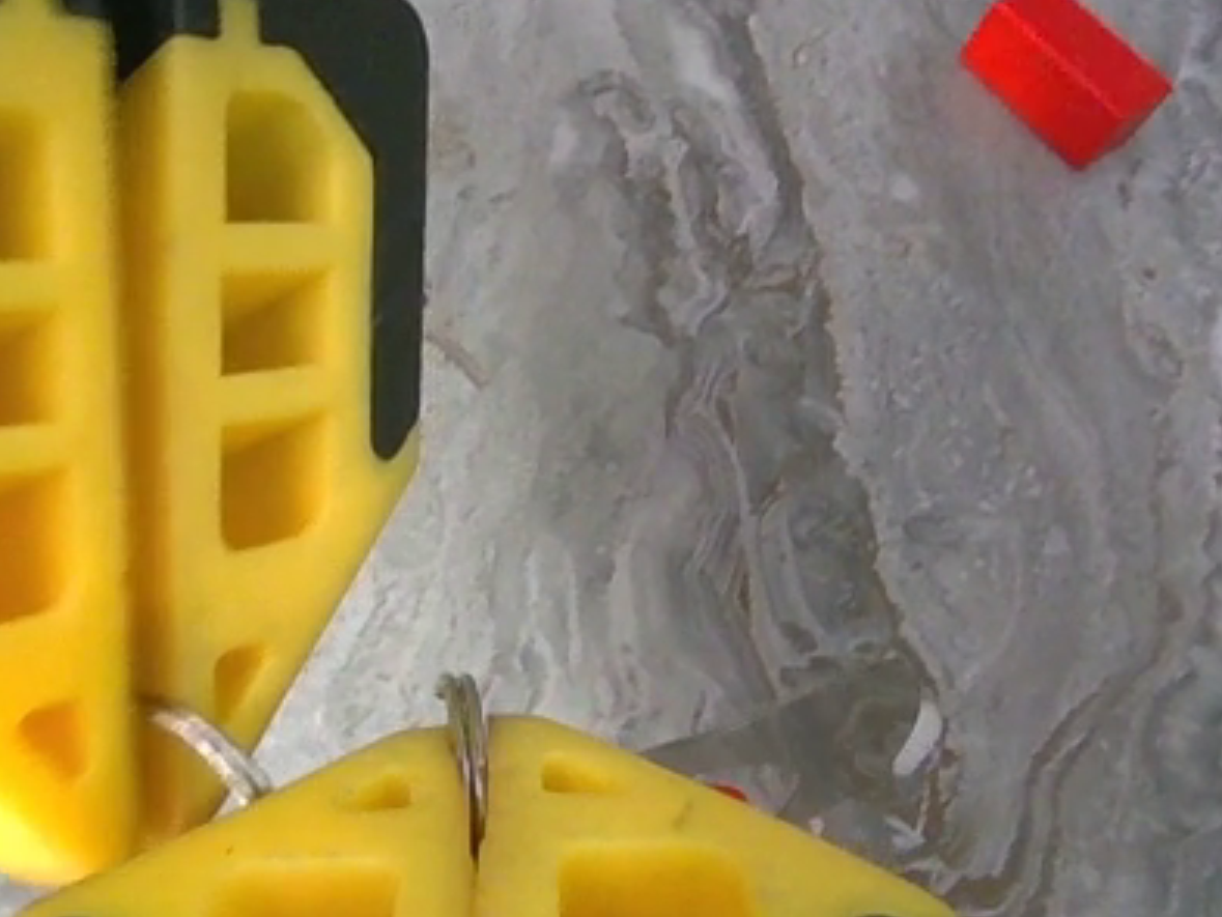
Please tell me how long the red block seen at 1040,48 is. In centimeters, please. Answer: 6.3 cm end to end.
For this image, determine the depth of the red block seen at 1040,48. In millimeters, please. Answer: I'd estimate 409 mm.
